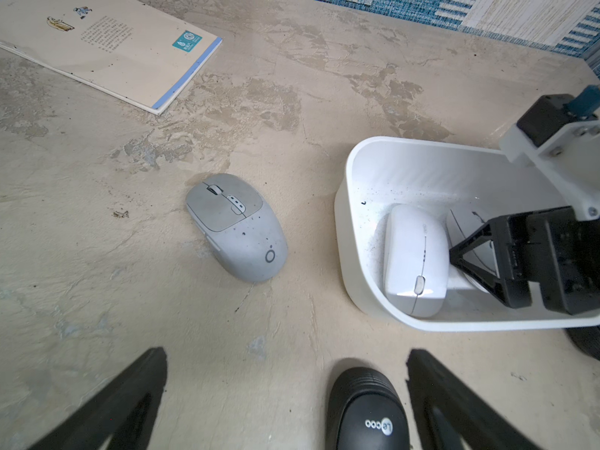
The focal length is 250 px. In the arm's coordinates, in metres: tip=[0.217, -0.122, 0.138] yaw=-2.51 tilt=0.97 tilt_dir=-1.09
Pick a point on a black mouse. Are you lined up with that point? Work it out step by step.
Black mouse: at (367, 413)
Where the gripper would land if lowered straight down: (257, 360)
Error right in the picture ≈ 0.076 m
Error up in the picture ≈ -0.032 m
Picture right, in the arm's axes = (cos(yaw), sin(yaw)) = (cos(-2.51), sin(-2.51)) = (-0.807, -0.590)
Picture up, in the arm's axes = (-sin(yaw), cos(yaw)) = (0.590, -0.807)
Move = error right × picture right + error up × picture up = 0.076 × (-0.807, -0.590) + (-0.032) × (0.590, -0.807) = (-0.080, -0.019) m
Target = tip + move = (0.217, -0.122) + (-0.080, -0.019) = (0.137, -0.141) m
Length of the move = √((-0.080)² + (-0.019)²) = 0.082 m
Lined up (within 0.02 m)? 0.082 ≥ 0.02, so no
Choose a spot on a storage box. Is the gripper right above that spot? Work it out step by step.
Storage box: at (348, 175)
Where the gripper would land if lowered straight down: (257, 360)
Error right in the picture ≈ 0.063 m
Error up in the picture ≈ 0.130 m
Picture right, in the arm's axes = (cos(yaw), sin(yaw)) = (cos(-2.51), sin(-2.51)) = (-0.807, -0.590)
Picture up, in the arm's axes = (-sin(yaw), cos(yaw)) = (0.590, -0.807)
Move = error right × picture right + error up × picture up = 0.063 × (-0.807, -0.590) + 0.130 × (0.590, -0.807) = (0.026, -0.142) m
Target = tip + move = (0.217, -0.122) + (0.026, -0.142) = (0.243, -0.264) m
Length of the move = √(0.026² + (-0.142)²) = 0.144 m
Lined up (within 0.02 m)? 0.144 ≥ 0.02, so no
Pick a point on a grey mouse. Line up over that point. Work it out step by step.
Grey mouse: at (237, 229)
Where the gripper would land if lowered straight down: (257, 360)
Error right in the picture ≈ -0.024 m
Error up in the picture ≈ 0.089 m
Picture right, in the arm's axes = (cos(yaw), sin(yaw)) = (cos(-2.51), sin(-2.51)) = (-0.807, -0.590)
Picture up, in the arm's axes = (-sin(yaw), cos(yaw)) = (0.590, -0.807)
Move = error right × picture right + error up × picture up = -0.024 × (-0.807, -0.590) + 0.089 × (0.590, -0.807) = (0.072, -0.058) m
Target = tip + move = (0.217, -0.122) + (0.072, -0.058) = (0.289, -0.180) m
Length of the move = √(0.072² + (-0.058)²) = 0.092 m
Lined up before moving (within 0.02 m)? 0.092 ≥ 0.02, so no
